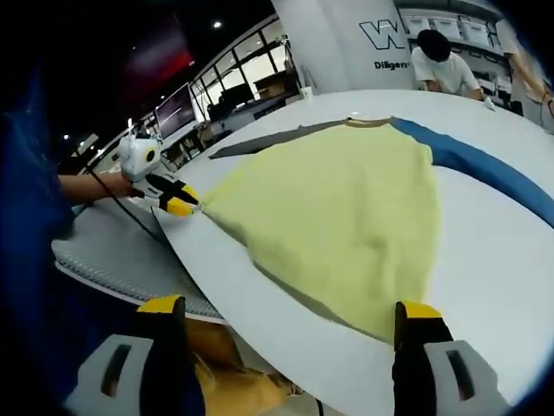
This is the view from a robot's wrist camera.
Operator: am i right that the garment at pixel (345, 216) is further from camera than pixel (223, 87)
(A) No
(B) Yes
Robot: (A)
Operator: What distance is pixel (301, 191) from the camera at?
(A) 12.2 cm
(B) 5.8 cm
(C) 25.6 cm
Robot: (C)
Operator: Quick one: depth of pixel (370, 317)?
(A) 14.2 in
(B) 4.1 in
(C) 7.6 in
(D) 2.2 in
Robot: (B)
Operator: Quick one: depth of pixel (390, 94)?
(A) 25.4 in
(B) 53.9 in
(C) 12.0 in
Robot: (A)
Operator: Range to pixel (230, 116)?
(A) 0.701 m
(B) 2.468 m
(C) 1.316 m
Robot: (B)
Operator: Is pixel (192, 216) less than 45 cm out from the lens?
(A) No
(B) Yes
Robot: (B)
